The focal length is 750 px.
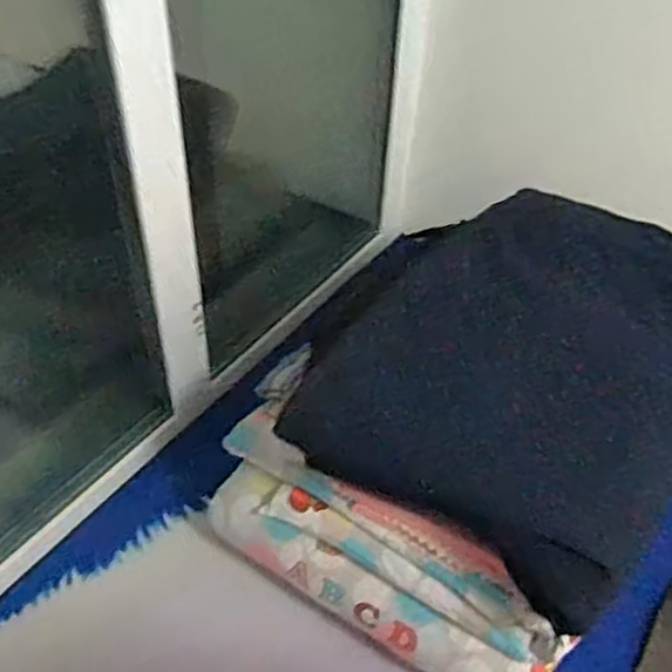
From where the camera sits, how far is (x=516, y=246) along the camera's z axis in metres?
1.040

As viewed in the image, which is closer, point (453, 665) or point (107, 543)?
point (453, 665)

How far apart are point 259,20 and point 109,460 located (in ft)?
2.965

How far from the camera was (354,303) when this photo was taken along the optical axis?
0.954 metres

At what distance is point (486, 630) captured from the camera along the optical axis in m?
0.829

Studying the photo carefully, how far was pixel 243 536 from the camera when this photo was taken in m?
0.974

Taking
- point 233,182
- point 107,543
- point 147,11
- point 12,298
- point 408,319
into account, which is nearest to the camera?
point 147,11

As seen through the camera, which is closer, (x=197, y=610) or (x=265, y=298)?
(x=197, y=610)

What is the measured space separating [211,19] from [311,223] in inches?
17.90

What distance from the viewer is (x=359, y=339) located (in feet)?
3.055

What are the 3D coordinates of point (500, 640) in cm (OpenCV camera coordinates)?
(18.2, 33.9, 82.4)

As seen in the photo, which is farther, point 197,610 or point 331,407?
point 197,610

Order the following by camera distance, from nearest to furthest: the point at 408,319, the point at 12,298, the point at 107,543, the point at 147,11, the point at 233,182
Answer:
the point at 147,11 → the point at 408,319 → the point at 107,543 → the point at 12,298 → the point at 233,182

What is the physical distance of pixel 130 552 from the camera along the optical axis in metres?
1.060

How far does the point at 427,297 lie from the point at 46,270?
62.2cm

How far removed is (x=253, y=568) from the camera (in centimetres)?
103.9

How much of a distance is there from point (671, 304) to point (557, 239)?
0.562ft

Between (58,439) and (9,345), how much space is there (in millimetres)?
177

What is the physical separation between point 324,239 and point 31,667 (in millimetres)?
1084

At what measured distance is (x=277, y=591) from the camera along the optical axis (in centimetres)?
102.2

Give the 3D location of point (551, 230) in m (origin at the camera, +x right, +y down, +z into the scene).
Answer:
(0.293, -0.142, 1.059)

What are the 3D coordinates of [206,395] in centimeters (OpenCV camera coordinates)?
(-20.6, 9.6, 118.8)

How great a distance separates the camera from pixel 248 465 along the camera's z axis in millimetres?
991
